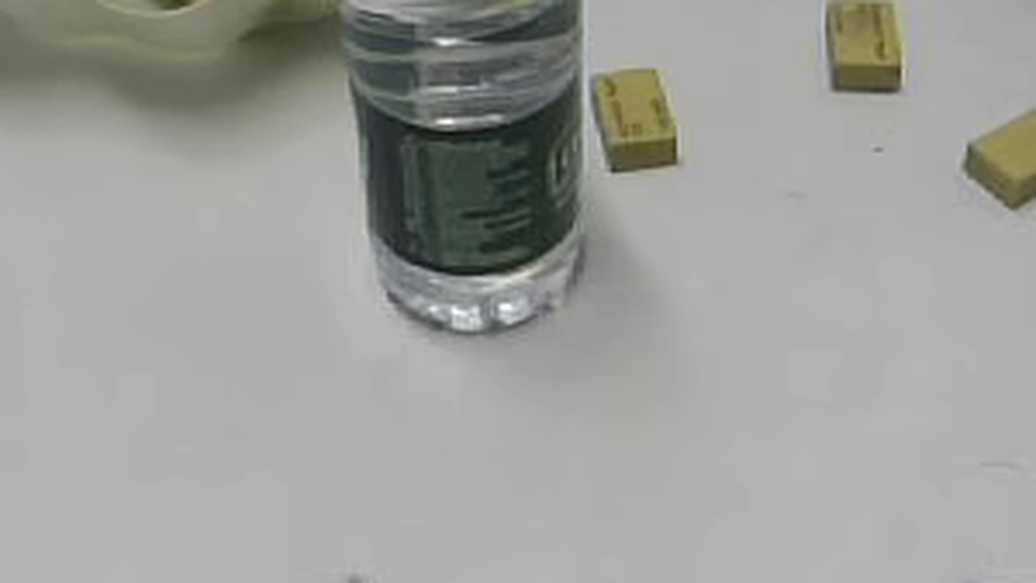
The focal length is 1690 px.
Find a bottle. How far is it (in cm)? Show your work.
Location: (461, 43)
Edges: (340, 6), (581, 6)
Size in pixels = 581 - 340 = 241 px
Physical size ≈ 5.5 cm
Depth = focal length * physical size / size in pixels = 1690 * 5.5 / 241 = 38.6 cm
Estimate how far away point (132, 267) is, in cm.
47.3
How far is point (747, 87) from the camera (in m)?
0.53
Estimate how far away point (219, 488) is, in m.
0.42
